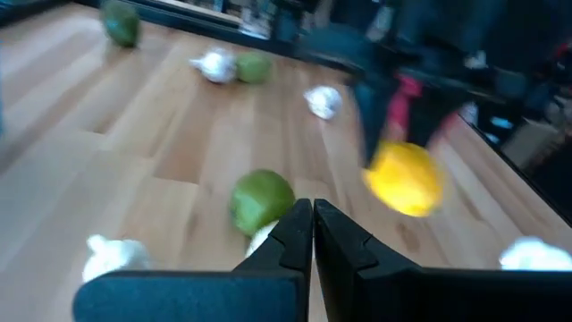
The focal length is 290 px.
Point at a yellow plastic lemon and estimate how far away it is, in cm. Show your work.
Position in the image: (402, 177)
Edges: (389, 206), (426, 150)
Apparent span = sqrt((426 - 389)^2 + (206 - 150)^2) = 67 px
Real span: about 5.5 cm
Distance from the camera = focal length * real span / apparent span = 290 * 5.5 / 67 = 23.8 cm
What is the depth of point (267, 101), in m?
0.397
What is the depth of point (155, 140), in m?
0.275
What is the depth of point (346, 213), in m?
0.271
